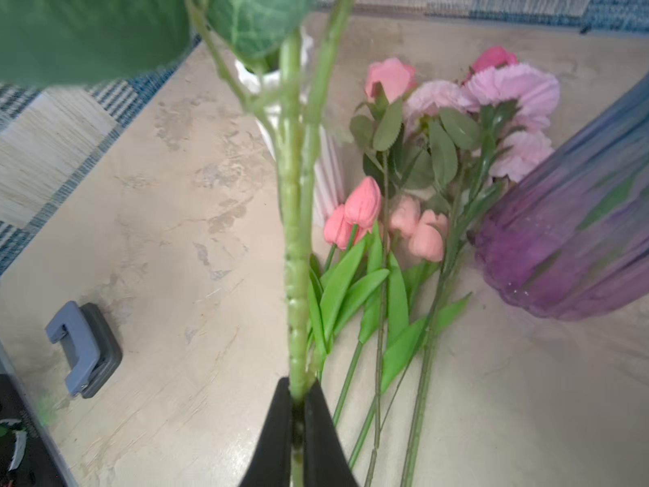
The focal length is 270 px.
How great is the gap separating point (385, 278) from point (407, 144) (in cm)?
14.4

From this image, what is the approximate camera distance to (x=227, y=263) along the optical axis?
1.102 ft

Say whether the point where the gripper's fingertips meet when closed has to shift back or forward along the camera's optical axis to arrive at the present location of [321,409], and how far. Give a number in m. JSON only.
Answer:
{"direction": "back", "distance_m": 0.017}

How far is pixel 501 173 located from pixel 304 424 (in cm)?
29.0

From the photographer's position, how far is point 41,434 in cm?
29.1

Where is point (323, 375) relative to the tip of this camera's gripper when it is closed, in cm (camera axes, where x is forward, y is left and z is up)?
(17.5, -0.6, -7.1)

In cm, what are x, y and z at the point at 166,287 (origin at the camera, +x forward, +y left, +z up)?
(33.9, 20.7, -5.3)

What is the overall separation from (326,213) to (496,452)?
0.786 ft

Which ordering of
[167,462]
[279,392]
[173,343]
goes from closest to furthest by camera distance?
1. [279,392]
2. [167,462]
3. [173,343]

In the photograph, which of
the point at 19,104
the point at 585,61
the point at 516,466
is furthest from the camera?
the point at 19,104

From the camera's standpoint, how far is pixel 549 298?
0.782 feet

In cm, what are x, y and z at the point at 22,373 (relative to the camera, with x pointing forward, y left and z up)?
(32.8, 40.5, -16.3)

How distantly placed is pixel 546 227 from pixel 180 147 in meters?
0.481

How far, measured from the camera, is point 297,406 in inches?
3.29

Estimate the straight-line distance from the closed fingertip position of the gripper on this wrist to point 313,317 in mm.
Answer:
169

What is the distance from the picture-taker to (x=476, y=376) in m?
0.251

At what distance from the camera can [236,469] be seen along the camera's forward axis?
25.0 centimetres

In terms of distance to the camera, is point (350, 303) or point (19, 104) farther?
point (19, 104)

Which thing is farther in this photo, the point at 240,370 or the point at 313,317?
the point at 240,370

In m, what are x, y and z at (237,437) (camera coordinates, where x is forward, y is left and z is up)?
(0.260, 0.086, -0.176)

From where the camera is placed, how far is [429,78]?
15.29 inches

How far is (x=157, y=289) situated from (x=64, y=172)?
362mm

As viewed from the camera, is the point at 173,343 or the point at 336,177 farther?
the point at 173,343

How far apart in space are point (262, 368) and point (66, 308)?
0.878ft

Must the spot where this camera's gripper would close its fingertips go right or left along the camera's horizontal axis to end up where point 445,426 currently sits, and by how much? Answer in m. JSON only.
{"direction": "right", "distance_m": 0.108}

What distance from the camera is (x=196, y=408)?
276 mm

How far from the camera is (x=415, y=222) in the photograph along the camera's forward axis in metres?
0.288
